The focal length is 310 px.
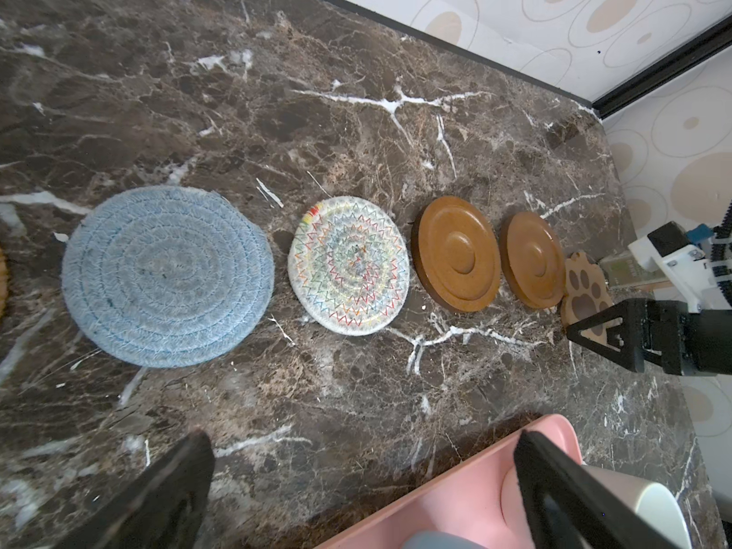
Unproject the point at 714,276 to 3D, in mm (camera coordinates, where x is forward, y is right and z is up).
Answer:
(285, 323, -1)

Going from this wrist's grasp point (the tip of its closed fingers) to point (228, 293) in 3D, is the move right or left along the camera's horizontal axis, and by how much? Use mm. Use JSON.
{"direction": "left", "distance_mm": 86}

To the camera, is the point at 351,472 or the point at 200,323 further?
the point at 351,472

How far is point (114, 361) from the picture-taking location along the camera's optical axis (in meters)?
0.166

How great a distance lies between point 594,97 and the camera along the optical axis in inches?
23.44

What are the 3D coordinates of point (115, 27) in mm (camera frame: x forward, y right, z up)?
(201, -164, 151)

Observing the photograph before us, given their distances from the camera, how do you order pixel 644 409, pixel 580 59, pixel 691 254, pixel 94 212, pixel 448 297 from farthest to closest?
pixel 580 59
pixel 644 409
pixel 691 254
pixel 448 297
pixel 94 212

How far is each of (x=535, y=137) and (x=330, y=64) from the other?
315 millimetres

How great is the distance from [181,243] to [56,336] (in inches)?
2.87

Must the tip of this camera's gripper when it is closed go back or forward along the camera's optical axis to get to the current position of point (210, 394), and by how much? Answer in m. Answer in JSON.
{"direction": "forward", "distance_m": 0.091}

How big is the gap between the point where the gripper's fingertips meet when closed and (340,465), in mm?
140

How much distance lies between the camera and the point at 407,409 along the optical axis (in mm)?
248

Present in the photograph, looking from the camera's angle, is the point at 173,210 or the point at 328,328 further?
the point at 328,328

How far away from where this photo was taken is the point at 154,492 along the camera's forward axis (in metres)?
0.068

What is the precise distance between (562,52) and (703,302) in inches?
15.43

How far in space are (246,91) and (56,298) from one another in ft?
0.581

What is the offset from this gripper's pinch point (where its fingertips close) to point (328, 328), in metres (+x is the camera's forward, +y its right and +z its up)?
(0.135, -0.027, 0.013)

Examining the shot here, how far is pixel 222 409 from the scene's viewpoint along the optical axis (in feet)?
0.611

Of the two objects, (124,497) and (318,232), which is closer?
(124,497)

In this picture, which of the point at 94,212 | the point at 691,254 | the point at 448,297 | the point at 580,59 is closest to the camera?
the point at 94,212

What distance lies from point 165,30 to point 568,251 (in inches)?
18.92

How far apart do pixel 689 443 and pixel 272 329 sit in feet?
2.149

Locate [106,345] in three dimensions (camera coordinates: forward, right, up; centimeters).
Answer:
(16.0, -13.5, -3.5)

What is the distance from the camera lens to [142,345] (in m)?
0.168

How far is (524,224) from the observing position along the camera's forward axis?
362 millimetres

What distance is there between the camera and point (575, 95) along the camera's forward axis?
0.582m

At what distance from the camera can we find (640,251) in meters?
0.337
